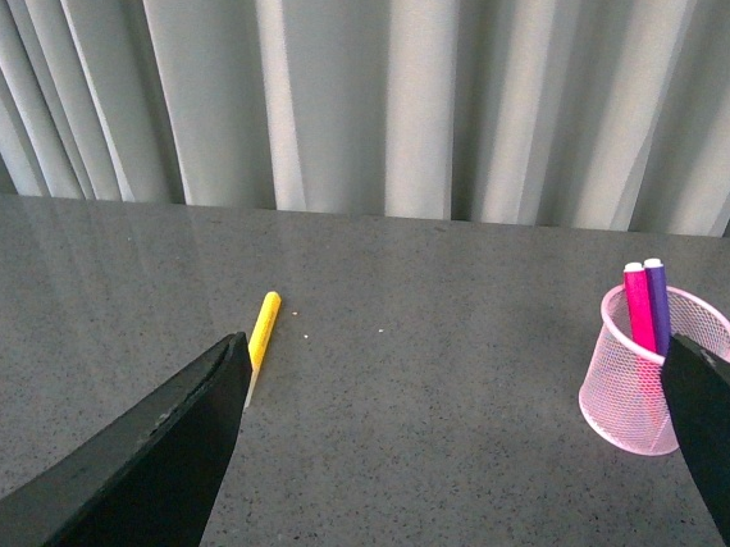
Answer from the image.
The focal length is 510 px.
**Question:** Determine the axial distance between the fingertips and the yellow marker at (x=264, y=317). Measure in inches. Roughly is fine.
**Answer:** 12in

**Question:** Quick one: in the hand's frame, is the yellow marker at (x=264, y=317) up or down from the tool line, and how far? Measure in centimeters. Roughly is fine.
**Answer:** 22cm down

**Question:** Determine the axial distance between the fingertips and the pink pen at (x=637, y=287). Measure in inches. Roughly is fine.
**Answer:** 8in

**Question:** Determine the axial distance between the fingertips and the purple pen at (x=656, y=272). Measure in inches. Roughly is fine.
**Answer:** 9in

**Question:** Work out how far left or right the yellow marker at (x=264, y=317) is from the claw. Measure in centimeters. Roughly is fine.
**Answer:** 14cm left

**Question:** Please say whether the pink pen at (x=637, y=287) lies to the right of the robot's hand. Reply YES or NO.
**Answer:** YES

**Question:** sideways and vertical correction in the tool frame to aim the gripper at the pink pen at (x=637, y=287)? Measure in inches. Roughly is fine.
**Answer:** 6in right / 5in down

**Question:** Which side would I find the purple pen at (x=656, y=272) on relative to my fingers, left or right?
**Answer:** Right

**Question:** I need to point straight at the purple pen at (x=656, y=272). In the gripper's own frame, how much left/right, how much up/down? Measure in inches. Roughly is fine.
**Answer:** 7in right / 5in down

